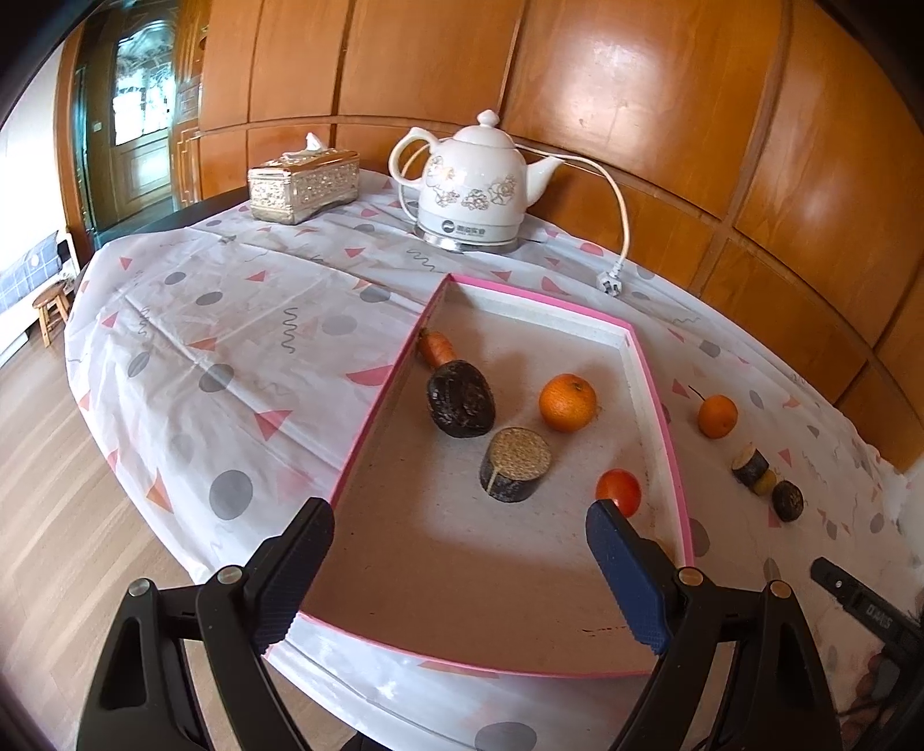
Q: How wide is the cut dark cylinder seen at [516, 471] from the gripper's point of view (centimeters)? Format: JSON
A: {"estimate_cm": 3.2}
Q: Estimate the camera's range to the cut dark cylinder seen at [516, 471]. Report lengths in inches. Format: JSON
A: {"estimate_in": 7.0}
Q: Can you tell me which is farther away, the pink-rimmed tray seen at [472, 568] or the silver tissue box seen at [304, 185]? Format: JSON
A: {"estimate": "silver tissue box"}
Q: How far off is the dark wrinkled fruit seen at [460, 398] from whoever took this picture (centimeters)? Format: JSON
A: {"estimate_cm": 20.4}
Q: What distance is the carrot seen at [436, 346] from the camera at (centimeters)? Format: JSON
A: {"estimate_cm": 24.9}
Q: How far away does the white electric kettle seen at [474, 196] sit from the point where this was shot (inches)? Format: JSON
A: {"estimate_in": 15.0}
